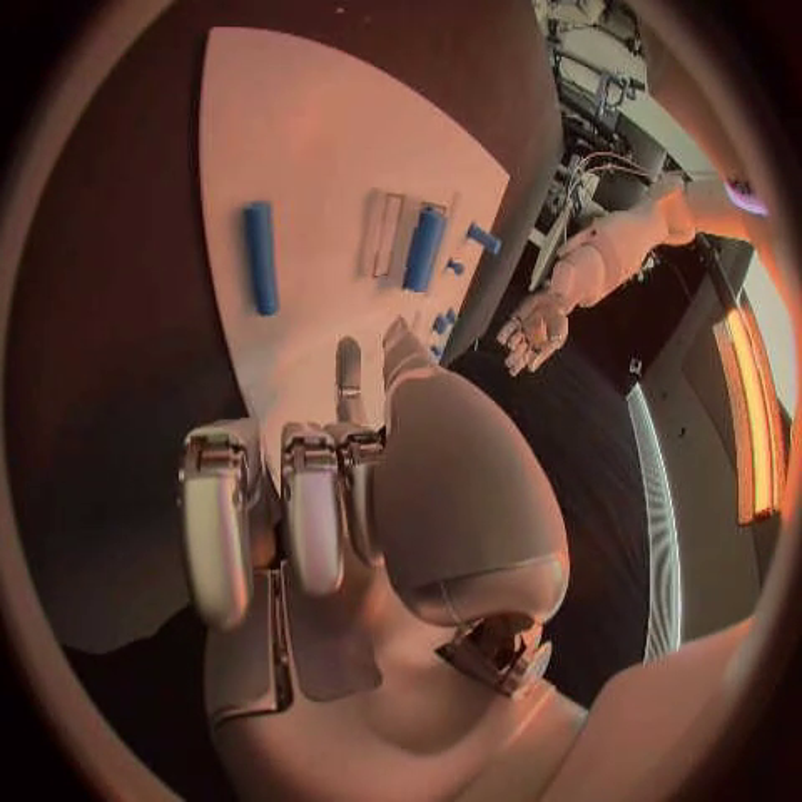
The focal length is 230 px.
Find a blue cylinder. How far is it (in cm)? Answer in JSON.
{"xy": [258, 218], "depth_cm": 8.1}
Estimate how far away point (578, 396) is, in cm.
146.8
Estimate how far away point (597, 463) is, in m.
1.141
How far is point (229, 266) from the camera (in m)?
0.094
